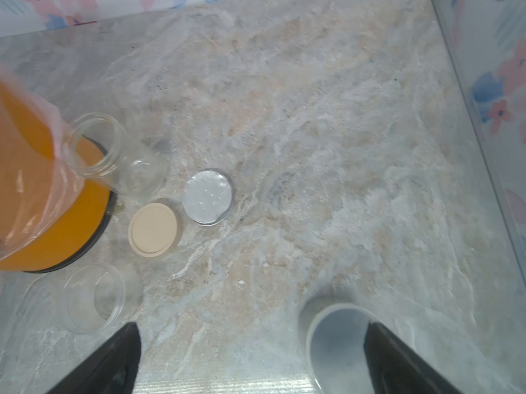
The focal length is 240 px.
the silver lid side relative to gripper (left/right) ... left
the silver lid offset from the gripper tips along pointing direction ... 11.3 inches
